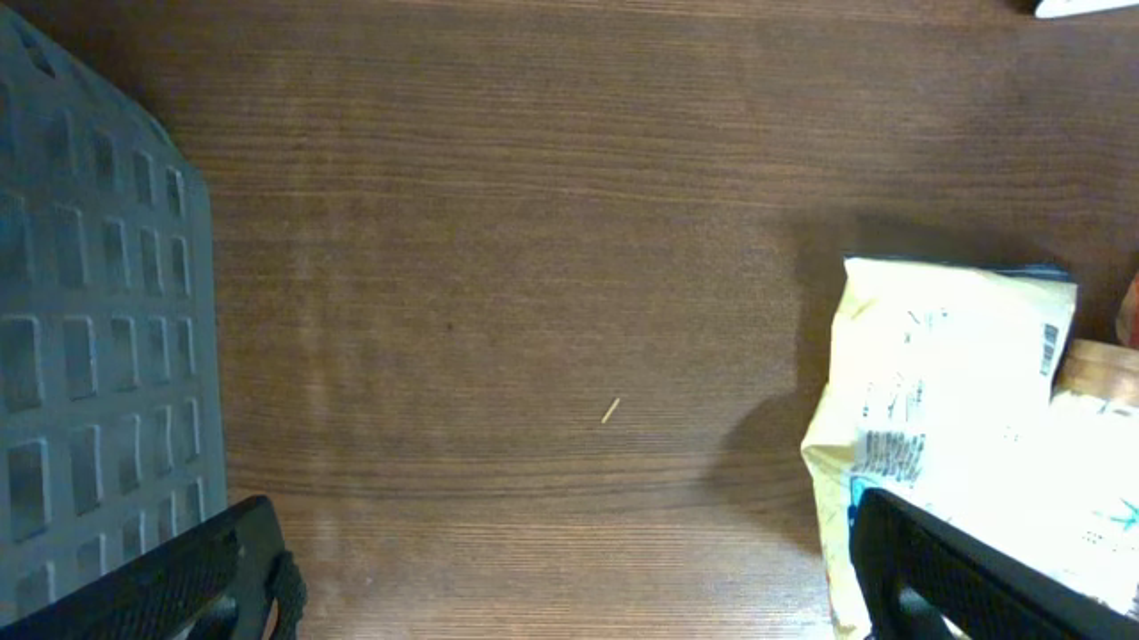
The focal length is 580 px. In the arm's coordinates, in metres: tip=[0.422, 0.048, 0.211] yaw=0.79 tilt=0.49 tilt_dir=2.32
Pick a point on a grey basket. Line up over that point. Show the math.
Grey basket: pixel (113, 459)
Going straight down, the gripper lands at: (559, 395)
Offset right in the image ≈ -0.158 m
Offset up in the image ≈ -0.013 m
Image right, in the arm's axes = (cos(yaw), sin(yaw)) = (cos(0.79), sin(0.79)) = (0.704, 0.710)
Image up, in the arm's axes = (-sin(yaw), cos(yaw)) = (-0.710, 0.704)
Move = offset right × image right + offset up × image up = -0.158 × (0.704, 0.710) + (-0.013) × (-0.710, 0.704) = (-0.102, -0.121) m
Target = tip + move = (0.422, 0.048) + (-0.102, -0.121) = (0.320, -0.073) m
Distance to move = √((-0.102)² + (-0.121)²) = 0.158 m
Lined up already (within 0.02 m)? 0.158 ≥ 0.02, so no
